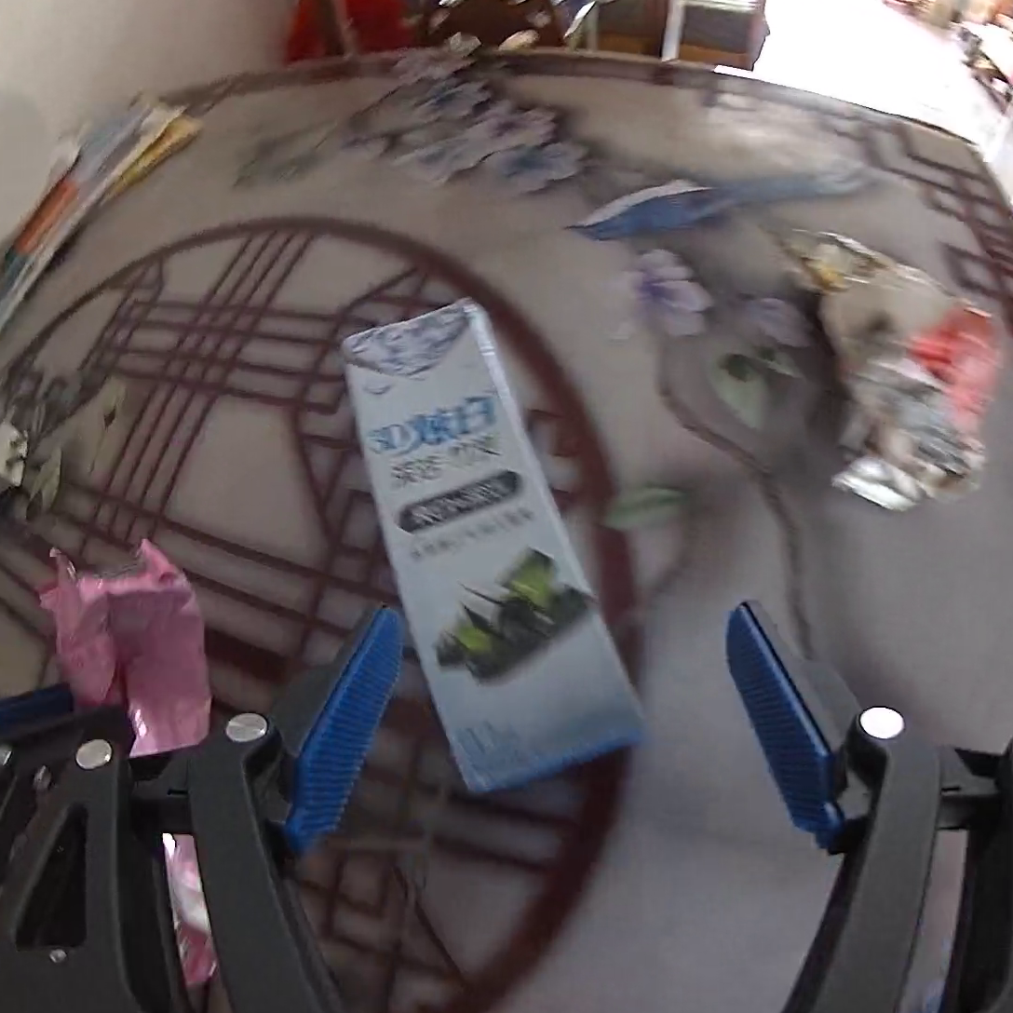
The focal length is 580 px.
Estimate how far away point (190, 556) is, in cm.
18.8
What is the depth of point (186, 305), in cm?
25.0
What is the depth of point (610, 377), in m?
0.220
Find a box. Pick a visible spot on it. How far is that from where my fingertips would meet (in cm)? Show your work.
Where the fingertips would meet: pixel (568, 621), depth ≈ 12.9 cm
Box: pixel (514, 645), depth ≈ 13.8 cm
Forward = object depth - fingertip depth = 13.8 - 12.9 = 0.9 cm
Right of the fingertips ≈ -1.4 cm
Down from the fingertips ≈ 0.9 cm
Total distance = √(forward² + right² + down²) = √(0.9² + (-1.4)² + 0.9²) = 1.9 cm
